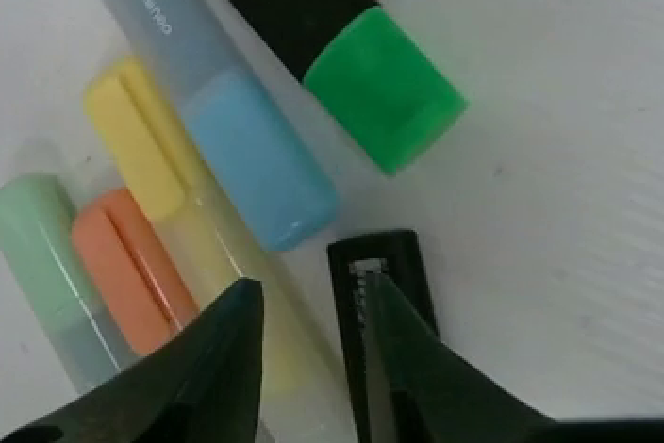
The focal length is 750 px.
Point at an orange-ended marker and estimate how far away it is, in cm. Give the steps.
Pixel: (129, 264)
Endpoints: (99, 289), (165, 252)
Size in pixels = sqrt((165 - 99)^2 + (289 - 252)^2) = 76 px
Physical size ≈ 2.1 cm
Depth = focal length * physical size / size in pixels = 750 * 2.1 / 76 = 20.7 cm
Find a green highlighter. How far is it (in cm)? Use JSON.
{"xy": [329, 31], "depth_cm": 17.5}
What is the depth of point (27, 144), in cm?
22.9
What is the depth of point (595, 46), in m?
0.171
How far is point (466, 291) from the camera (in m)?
0.188
